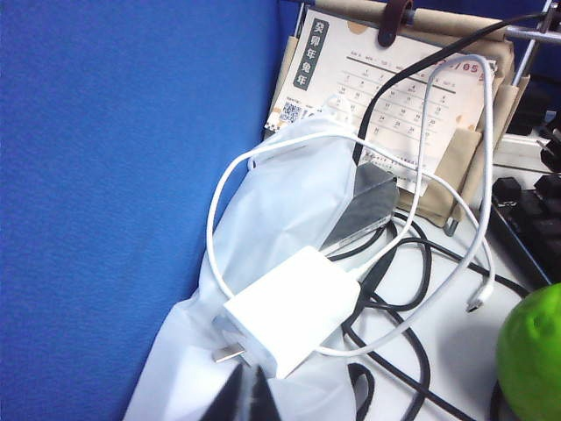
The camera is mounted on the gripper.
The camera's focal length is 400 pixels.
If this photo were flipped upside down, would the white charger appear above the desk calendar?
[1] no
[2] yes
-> [2]
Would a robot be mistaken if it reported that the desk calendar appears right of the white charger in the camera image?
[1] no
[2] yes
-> [1]
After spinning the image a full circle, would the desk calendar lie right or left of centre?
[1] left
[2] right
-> [2]
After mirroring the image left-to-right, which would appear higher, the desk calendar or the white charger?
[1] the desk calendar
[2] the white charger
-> [1]
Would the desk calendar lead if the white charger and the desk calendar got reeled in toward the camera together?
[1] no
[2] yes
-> [1]
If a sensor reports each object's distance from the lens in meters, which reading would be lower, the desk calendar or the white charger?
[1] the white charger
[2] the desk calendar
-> [1]
